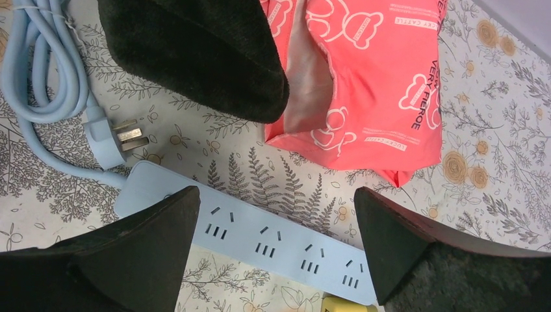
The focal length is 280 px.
pixel (299,210) depth (from camera)	0.267 m
camera proximity pixel (42,69) vs pixel (147,276)	Pixel (147,276)
pixel (407,190) distance to camera	0.309 m
pixel (158,194) z distance from camera	0.204 m
pixel (182,297) vs pixel (269,41) nearer camera	Pixel (269,41)
